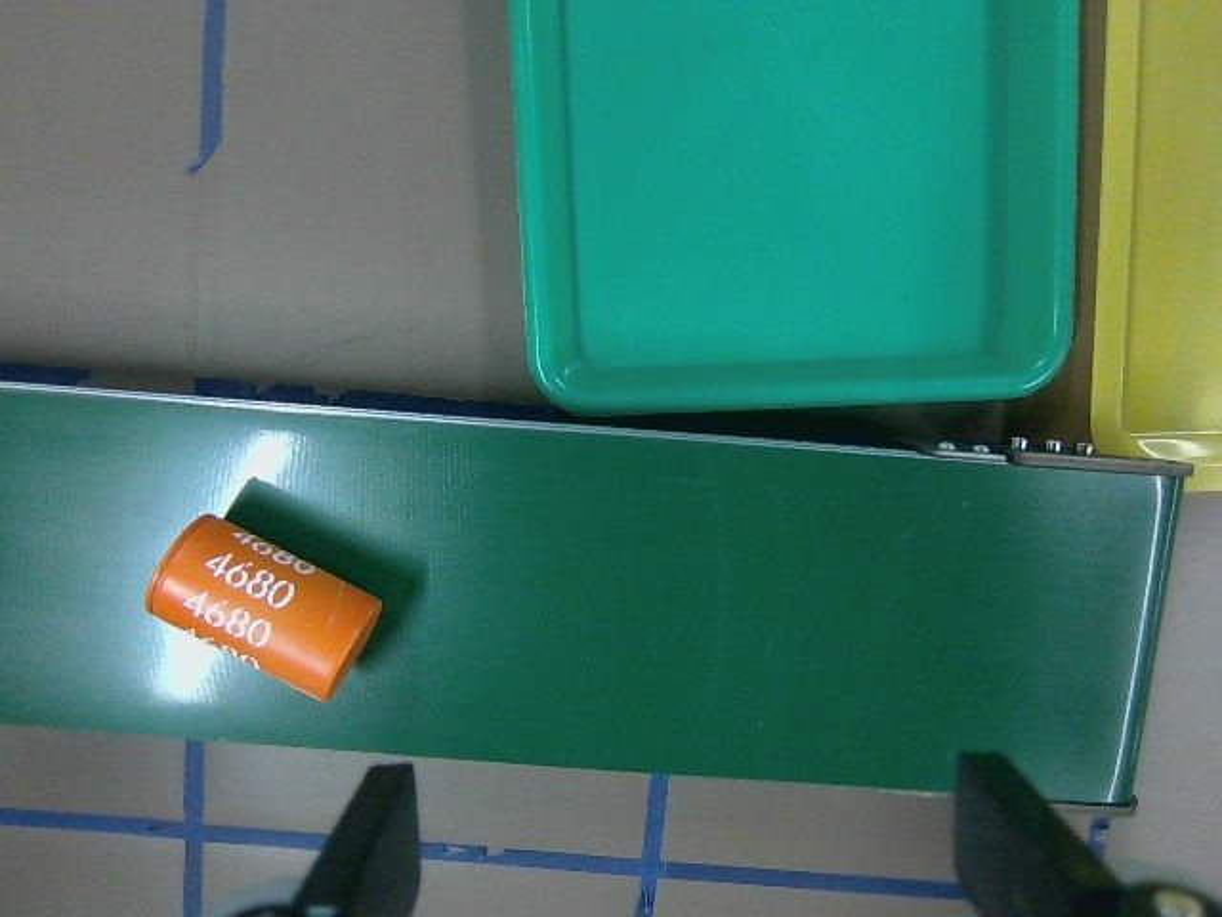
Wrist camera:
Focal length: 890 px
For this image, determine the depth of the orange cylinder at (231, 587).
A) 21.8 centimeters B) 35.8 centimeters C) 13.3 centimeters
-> B) 35.8 centimeters
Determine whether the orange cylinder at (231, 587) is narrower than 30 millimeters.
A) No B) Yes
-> A) No
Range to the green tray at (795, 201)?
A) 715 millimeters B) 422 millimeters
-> B) 422 millimeters
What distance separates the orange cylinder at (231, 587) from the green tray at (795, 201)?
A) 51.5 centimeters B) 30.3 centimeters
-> B) 30.3 centimeters
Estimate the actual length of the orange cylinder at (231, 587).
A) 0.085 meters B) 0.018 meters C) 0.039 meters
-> A) 0.085 meters
